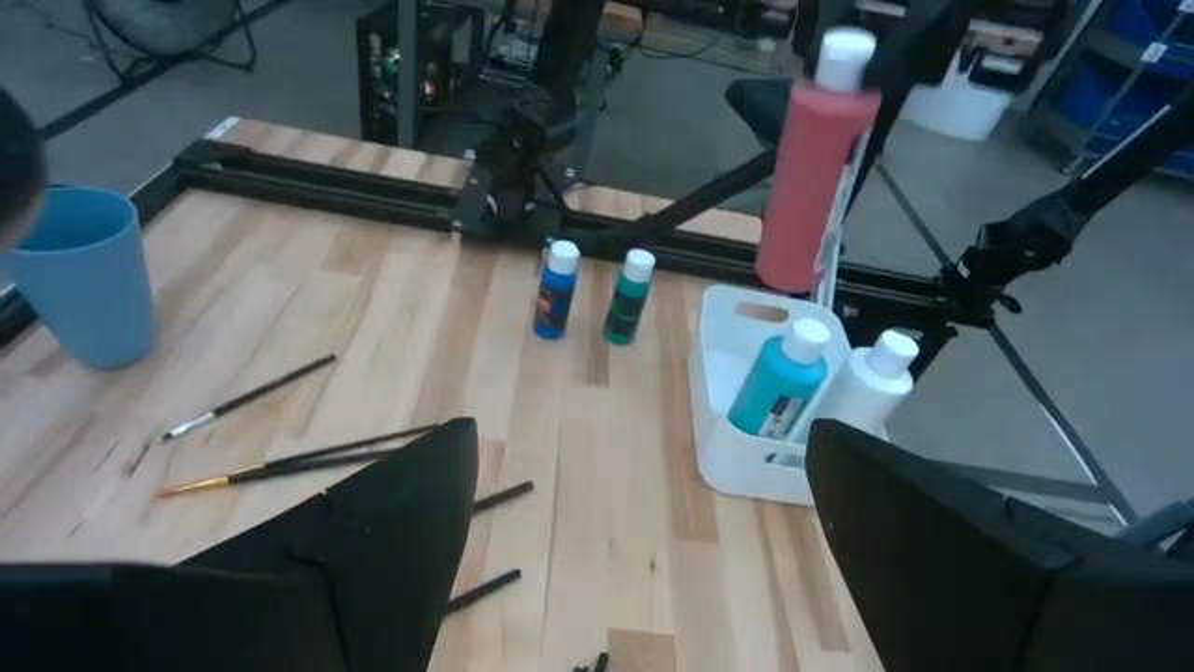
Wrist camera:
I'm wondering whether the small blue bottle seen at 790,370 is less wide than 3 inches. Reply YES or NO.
YES
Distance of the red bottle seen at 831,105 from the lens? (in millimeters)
324 millimeters
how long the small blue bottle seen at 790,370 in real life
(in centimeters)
9.7 centimeters
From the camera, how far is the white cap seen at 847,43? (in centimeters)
31.0 centimeters
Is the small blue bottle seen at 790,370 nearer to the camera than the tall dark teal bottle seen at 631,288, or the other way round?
the small blue bottle
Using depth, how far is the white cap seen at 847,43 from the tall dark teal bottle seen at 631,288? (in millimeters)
306 millimeters
